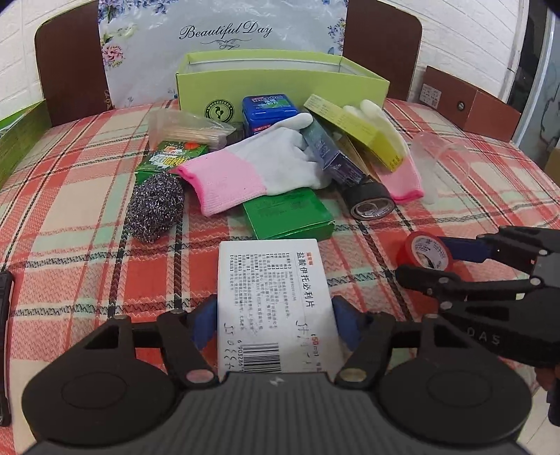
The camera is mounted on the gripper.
**Question:** Of the two, the spot at pixel x=105, y=200 and the spot at pixel x=279, y=300, which one is farther back?
**Answer:** spot at pixel x=105, y=200

**Question:** Point to the checked tablecloth, then give the depth in centimeters.
**Answer:** x=70, y=210, 20.4 centimeters

